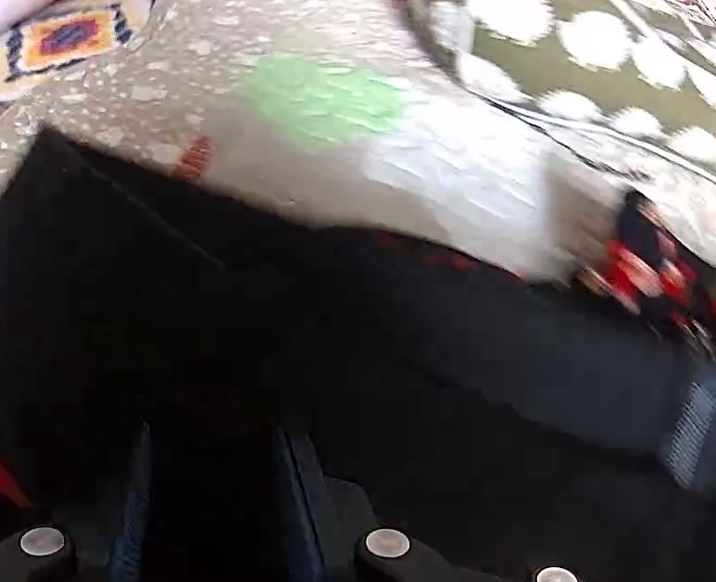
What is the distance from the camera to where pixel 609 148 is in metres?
0.311

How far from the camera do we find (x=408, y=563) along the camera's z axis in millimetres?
74

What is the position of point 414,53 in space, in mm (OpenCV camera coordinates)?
(40, -141, 324)

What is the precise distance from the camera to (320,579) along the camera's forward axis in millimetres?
72

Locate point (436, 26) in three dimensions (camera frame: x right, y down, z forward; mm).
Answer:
(52, -150, 304)

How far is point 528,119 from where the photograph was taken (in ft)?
0.997

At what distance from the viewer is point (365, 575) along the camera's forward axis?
0.240ft

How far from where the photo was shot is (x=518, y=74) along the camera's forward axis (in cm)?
29.5

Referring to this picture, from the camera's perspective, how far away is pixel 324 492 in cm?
9.0

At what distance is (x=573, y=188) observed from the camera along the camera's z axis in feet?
0.940
